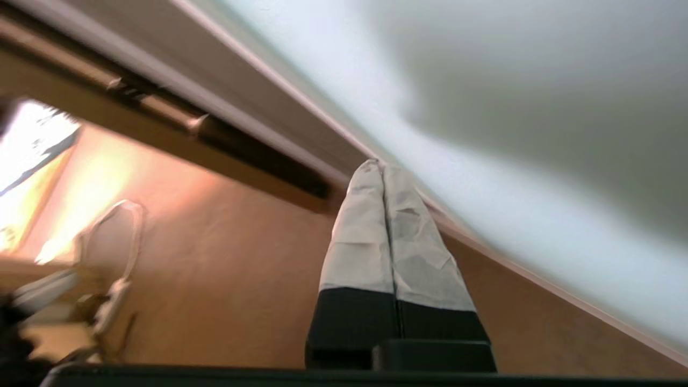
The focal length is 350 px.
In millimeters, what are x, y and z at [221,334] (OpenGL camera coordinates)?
(-390, -436, -1075)

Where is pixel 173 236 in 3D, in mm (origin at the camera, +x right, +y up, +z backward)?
(-671, -164, -1341)

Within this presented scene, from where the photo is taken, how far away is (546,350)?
664 mm

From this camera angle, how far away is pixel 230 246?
3.820 ft

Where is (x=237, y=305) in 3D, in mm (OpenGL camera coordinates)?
(-337, -344, -1076)

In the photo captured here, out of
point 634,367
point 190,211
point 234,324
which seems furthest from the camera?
point 190,211

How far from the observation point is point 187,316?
1.173 meters

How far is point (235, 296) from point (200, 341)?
200mm

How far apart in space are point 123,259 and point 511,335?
1.503 metres

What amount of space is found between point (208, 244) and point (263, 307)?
34.7cm

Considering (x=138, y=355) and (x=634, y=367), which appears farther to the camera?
(x=138, y=355)

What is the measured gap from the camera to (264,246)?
1096mm

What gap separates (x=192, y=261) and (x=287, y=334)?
1.647 ft

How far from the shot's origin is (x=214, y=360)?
3.463 feet

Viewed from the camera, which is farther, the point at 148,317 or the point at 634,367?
the point at 148,317

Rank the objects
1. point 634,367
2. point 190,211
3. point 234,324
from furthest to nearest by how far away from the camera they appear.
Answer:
1. point 190,211
2. point 234,324
3. point 634,367

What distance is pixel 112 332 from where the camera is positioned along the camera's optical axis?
1347 millimetres

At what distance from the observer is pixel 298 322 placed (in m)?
0.963

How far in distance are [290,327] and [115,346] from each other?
836 millimetres

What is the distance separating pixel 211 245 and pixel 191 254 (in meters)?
0.104

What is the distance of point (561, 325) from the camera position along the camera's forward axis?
2.179ft

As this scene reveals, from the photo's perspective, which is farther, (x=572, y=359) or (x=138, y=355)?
(x=138, y=355)

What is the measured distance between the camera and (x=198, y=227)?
1.281m
